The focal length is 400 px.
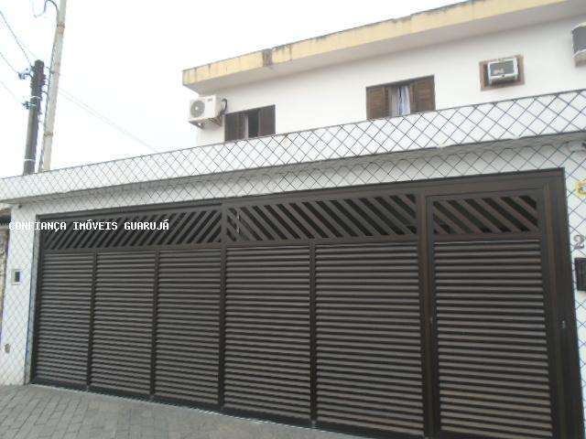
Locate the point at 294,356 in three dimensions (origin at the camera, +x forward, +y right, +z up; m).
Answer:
(4.73, 0.02, -1.62)

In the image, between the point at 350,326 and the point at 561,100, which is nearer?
the point at 561,100

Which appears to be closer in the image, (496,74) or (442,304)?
(442,304)

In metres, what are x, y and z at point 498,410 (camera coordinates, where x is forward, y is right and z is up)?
(3.78, 1.94, -1.81)

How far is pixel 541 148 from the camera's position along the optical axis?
3.85m

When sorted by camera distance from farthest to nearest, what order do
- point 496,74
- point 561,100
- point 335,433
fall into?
point 496,74 → point 335,433 → point 561,100

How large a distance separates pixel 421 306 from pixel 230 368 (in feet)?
8.15

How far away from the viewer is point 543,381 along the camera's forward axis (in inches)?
145

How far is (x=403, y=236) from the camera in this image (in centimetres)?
439

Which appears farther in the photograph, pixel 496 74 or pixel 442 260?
pixel 496 74

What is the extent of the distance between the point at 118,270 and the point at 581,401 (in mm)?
5831

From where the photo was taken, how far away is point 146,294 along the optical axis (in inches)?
226

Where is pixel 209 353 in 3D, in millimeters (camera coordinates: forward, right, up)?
(5184, -1087, -1740)

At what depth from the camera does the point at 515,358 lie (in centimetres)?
379

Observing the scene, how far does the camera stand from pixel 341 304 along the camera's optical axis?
4.60 metres

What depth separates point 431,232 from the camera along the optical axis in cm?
426

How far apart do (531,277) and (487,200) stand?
2.78ft

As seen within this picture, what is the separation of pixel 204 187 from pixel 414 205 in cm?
278

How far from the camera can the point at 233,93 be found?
977 centimetres

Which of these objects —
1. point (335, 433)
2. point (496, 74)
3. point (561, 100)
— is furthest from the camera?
point (496, 74)

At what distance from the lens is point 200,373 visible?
5199 mm

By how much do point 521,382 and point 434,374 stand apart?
772 millimetres

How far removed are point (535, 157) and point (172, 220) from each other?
4.54 meters
